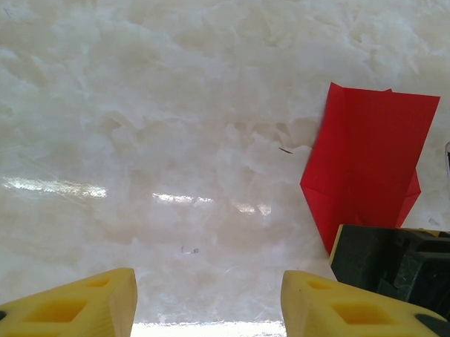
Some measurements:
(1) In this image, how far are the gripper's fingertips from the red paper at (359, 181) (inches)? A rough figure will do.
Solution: Around 8 inches to the red paper at (359, 181).
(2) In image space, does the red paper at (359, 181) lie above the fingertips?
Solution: Yes.
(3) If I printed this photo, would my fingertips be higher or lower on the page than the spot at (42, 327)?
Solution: In the photo, the fingertips appear higher than the spot at (42, 327).
